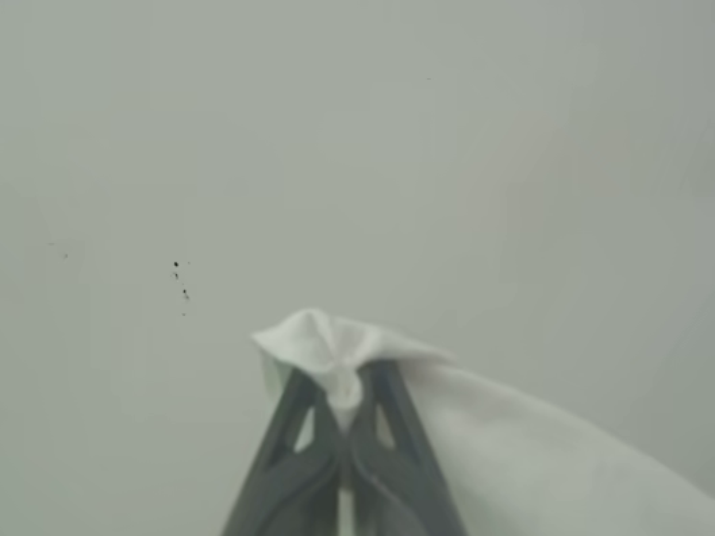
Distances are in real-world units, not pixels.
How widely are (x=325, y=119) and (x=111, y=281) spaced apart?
0.665 ft

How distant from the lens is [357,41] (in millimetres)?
534

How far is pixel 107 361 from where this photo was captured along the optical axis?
47.7 cm

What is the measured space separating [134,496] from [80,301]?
146 millimetres

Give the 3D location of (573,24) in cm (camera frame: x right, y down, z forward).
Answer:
(18.4, -20.7, 57.4)

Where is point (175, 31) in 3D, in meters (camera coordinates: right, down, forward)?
(-0.135, -0.175, 0.506)

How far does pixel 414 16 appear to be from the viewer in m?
0.546

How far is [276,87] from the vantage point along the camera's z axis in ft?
1.699

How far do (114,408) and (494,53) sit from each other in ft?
1.341

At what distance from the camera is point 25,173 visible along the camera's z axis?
0.478 metres

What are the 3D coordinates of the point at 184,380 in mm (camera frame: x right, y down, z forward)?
(-128, 84, 489)

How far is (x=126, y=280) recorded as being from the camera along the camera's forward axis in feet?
1.595

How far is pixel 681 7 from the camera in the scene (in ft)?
1.959

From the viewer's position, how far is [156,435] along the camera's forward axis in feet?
1.571

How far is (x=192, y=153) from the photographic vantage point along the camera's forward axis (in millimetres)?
502
